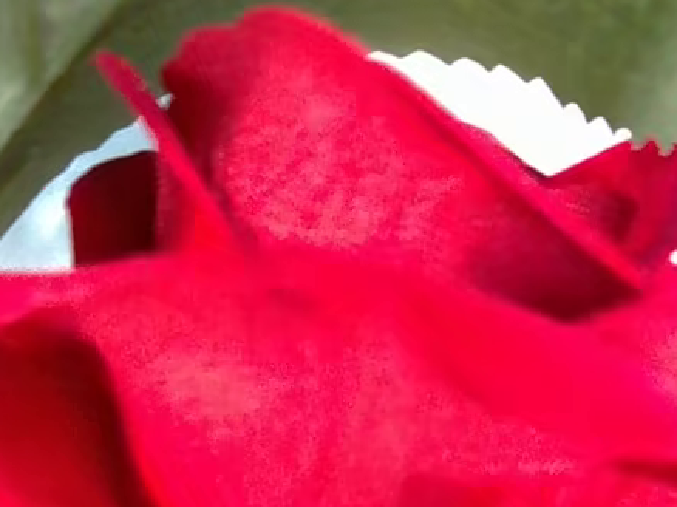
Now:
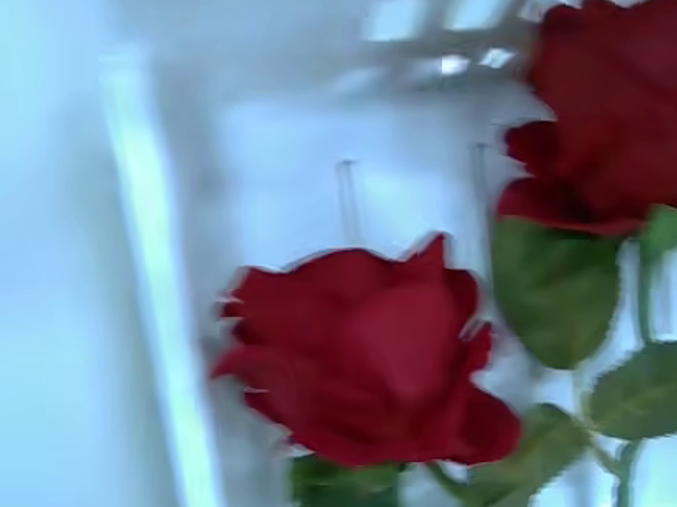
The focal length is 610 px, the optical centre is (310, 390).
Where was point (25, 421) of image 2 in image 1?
out of view
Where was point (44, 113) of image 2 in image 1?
out of view
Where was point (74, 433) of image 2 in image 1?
out of view
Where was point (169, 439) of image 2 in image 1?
out of view
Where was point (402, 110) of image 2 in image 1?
out of view
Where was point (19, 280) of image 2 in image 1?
out of view
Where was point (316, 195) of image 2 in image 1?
out of view
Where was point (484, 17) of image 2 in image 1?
out of view
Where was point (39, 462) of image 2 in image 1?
out of view
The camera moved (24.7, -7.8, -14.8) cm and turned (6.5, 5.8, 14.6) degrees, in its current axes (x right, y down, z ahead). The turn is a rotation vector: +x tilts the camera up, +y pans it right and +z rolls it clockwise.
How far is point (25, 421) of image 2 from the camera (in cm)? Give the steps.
In image 1: out of view, so can't triangulate
Depth ~ 23.5 cm
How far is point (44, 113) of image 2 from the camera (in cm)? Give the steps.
In image 1: out of view, so can't triangulate
Depth ~ 21.6 cm
